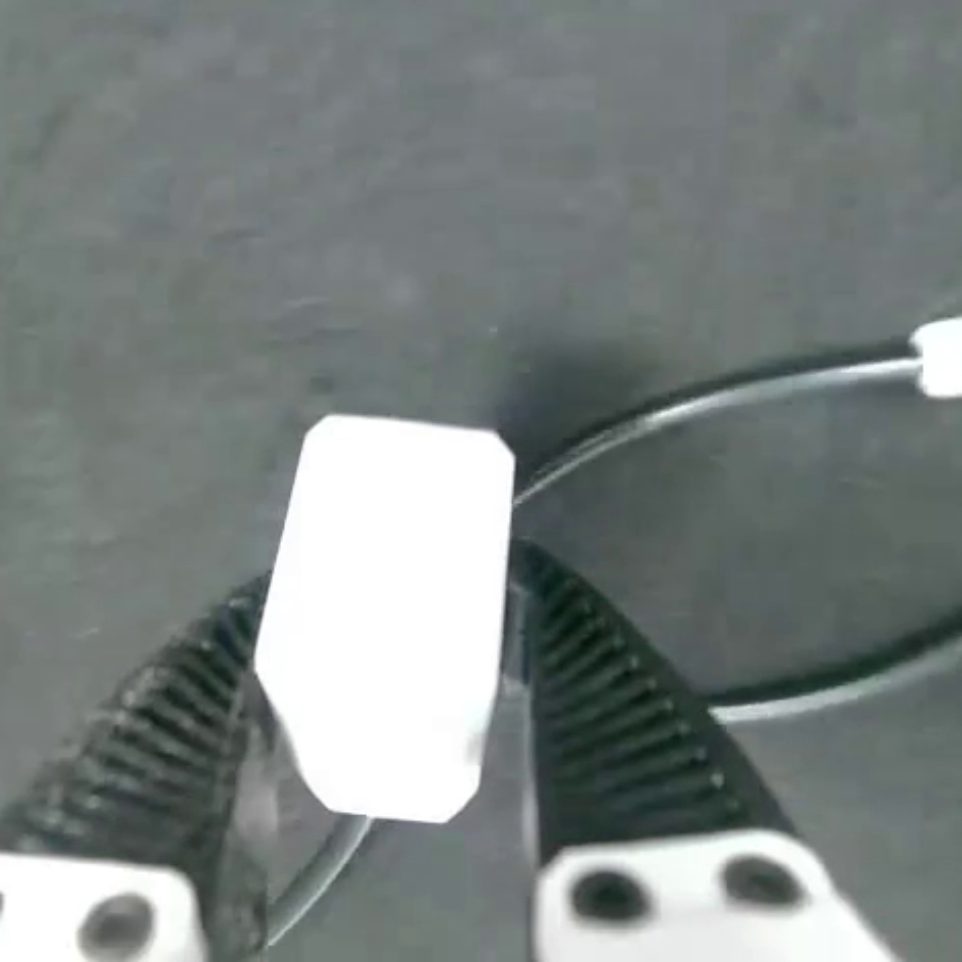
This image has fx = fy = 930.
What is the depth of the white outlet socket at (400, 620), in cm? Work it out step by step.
Real size ≈ 2.8 cm
Edge pixels: (267, 603), (503, 633)
Apparent size = sqrt((503 - 267)^2 + (633 - 603)^2) = 238 px
Depth = focal length * real size / apparent size = 930 * 2.8 / 238 = 10.9 cm
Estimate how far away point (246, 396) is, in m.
0.134
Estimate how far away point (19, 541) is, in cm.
15.1
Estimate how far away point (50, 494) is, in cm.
14.6
